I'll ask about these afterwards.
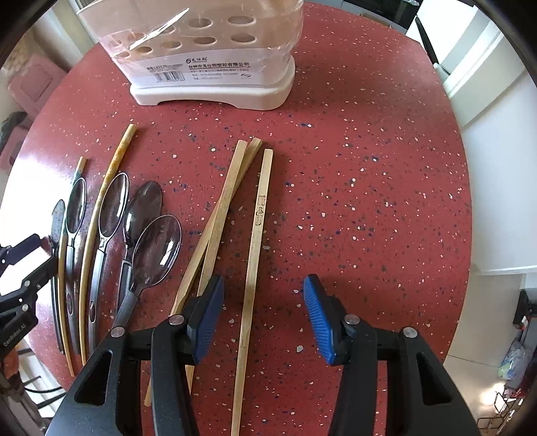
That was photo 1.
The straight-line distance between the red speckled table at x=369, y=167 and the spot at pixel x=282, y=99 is 8.8 cm.
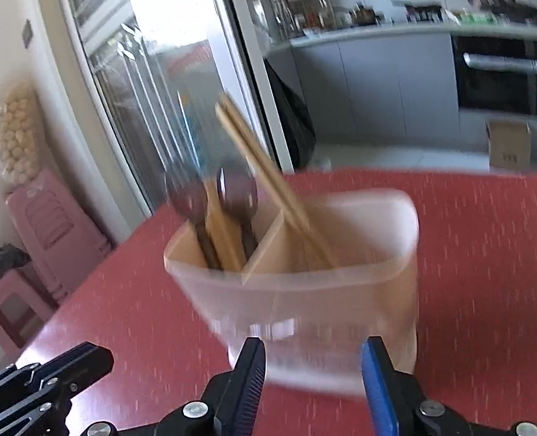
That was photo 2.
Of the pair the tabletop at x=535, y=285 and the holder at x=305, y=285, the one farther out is the tabletop.
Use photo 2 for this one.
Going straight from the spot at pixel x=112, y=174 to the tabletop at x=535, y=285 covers 125.6 cm.
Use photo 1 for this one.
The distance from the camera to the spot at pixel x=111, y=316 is 12.2 cm.
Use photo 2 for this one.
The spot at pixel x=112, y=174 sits 113.9 cm from the camera.
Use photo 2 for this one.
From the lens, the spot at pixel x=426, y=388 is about 20.1 cm away.
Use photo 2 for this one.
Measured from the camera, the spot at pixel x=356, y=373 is 20.0 cm away.
